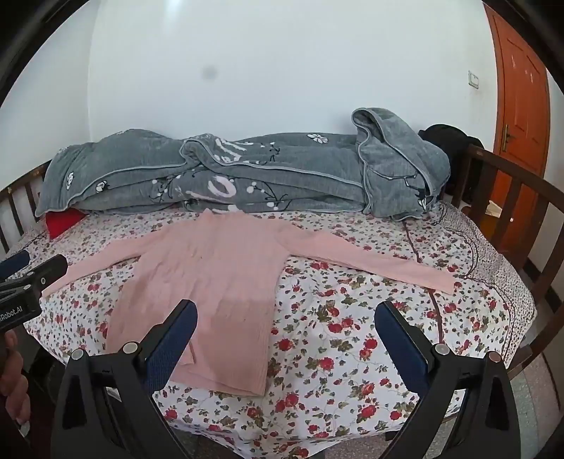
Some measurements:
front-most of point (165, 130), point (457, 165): Point (457, 165)
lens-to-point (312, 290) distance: 0.373 m
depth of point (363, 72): 0.716 m
